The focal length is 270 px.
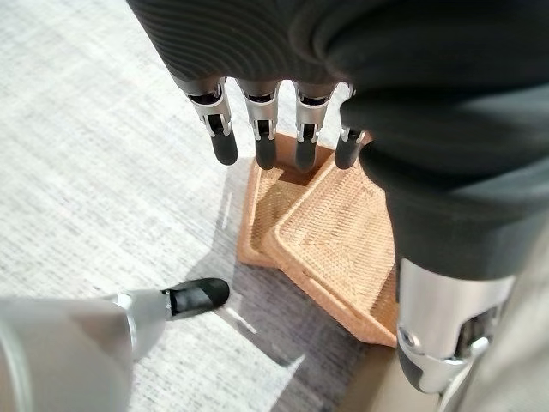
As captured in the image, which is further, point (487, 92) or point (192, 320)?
point (192, 320)

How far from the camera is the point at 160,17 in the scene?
0.217 ft

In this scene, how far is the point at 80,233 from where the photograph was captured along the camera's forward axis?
1.700ft

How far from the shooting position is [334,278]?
49.3cm

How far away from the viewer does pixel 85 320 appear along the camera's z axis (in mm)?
234

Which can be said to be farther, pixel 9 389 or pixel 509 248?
pixel 9 389

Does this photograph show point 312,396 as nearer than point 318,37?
No

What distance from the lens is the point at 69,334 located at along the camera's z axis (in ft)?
0.678

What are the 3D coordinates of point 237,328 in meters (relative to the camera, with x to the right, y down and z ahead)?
(-0.085, 0.222, 0.543)

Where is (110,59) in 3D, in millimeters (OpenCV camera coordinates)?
(-397, -378, 634)

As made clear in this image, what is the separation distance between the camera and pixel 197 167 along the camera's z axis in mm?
621

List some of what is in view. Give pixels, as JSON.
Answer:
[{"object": "basket", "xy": [334, 233]}]

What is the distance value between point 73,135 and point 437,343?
0.720m

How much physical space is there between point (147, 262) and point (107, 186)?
0.593 feet

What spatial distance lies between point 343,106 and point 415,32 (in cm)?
2.4

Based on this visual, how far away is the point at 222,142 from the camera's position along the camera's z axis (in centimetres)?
15.7

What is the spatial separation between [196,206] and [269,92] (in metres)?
0.499

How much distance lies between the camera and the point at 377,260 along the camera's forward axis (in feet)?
1.733
